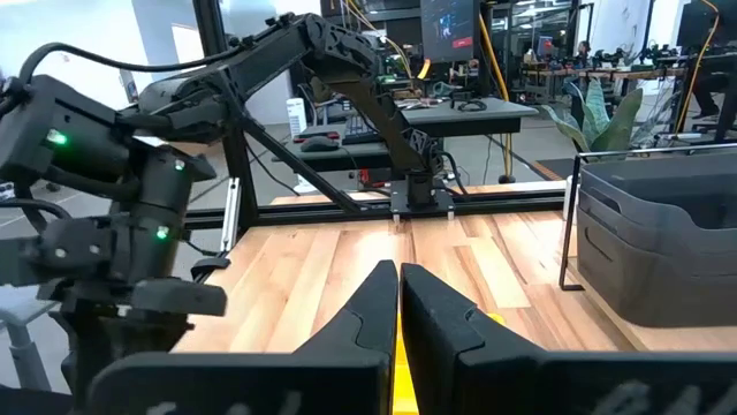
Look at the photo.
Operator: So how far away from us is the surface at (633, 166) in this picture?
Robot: 41.0 centimeters.
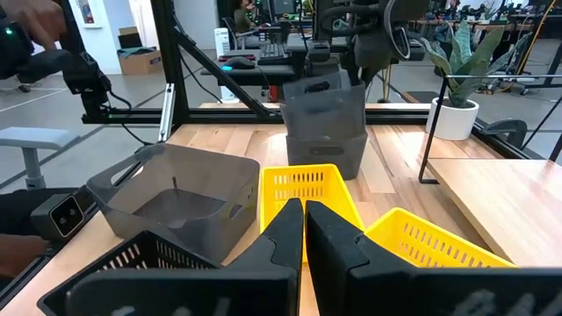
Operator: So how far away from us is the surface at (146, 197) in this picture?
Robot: 45.6 centimeters.
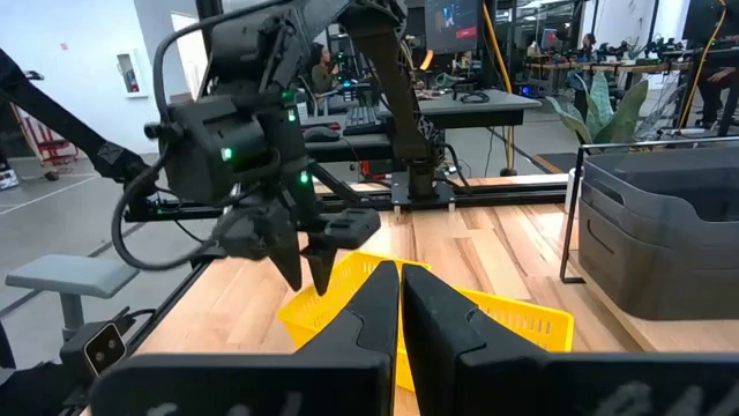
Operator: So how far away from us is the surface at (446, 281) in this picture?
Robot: 51.7 centimeters.
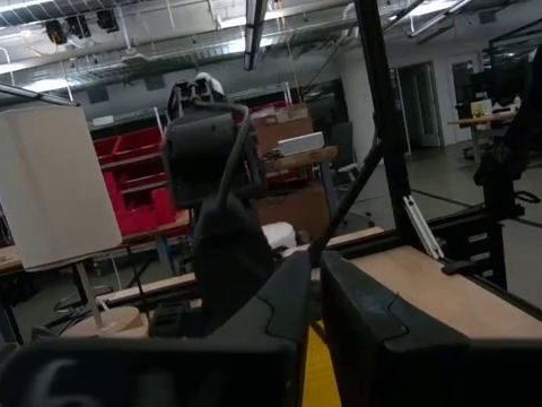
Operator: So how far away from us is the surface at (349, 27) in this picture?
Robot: 461.9 centimeters.
